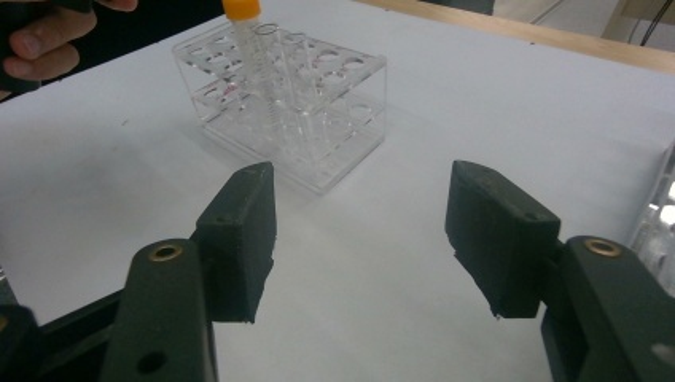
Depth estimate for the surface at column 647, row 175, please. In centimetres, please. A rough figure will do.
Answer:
24 cm.
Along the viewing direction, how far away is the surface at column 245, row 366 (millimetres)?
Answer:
177 mm.
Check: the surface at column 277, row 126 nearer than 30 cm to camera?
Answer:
Yes.
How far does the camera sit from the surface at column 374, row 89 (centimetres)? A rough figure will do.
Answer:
35 cm.
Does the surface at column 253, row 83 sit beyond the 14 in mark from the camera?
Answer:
No.
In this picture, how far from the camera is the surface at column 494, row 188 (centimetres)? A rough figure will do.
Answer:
9 cm.
